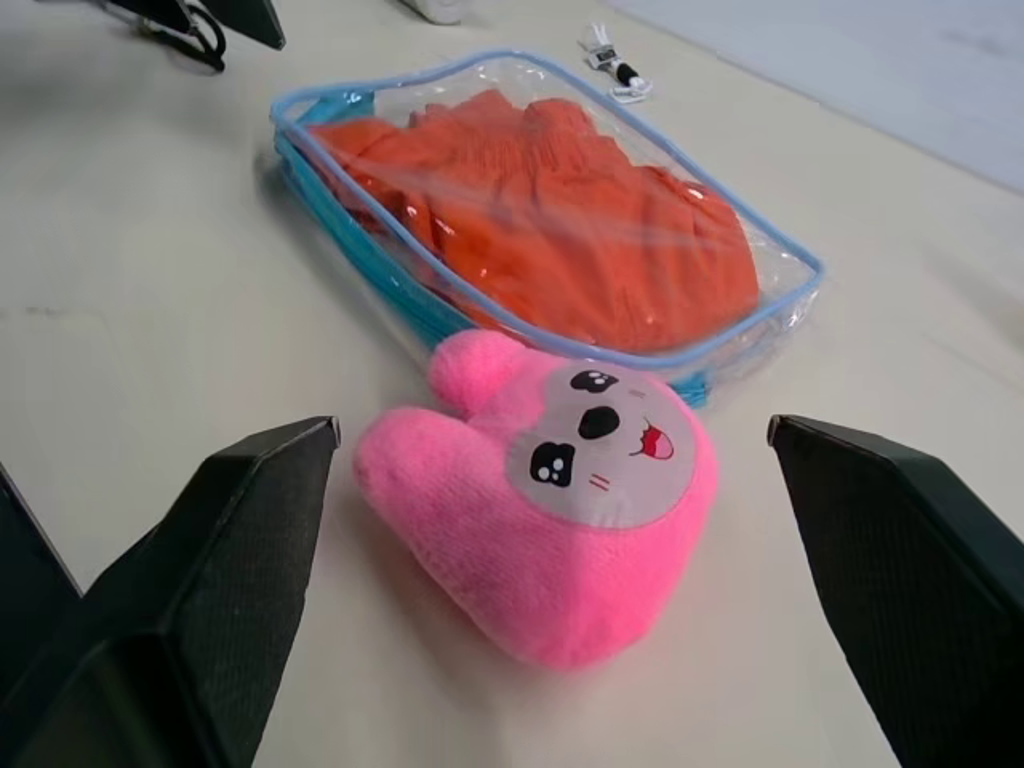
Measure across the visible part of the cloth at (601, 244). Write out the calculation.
Real size ≈ 20.5 cm
Opposite edges: (409, 122), (727, 324)
Size in pixels = √((727 − 409)² + (324 − 122)²) = 377 px
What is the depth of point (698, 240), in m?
0.330
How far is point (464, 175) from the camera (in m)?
0.323
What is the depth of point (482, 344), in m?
0.205
